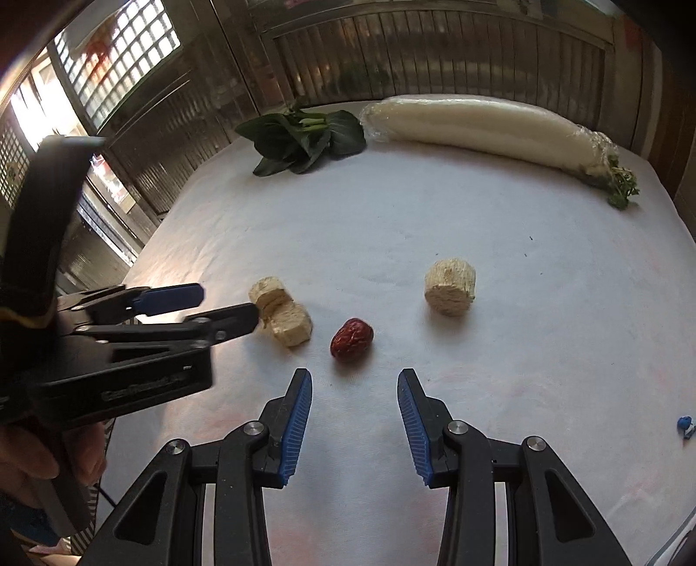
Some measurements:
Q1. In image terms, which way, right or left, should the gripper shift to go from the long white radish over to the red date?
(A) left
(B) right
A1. A

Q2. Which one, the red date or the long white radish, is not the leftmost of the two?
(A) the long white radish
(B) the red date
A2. A

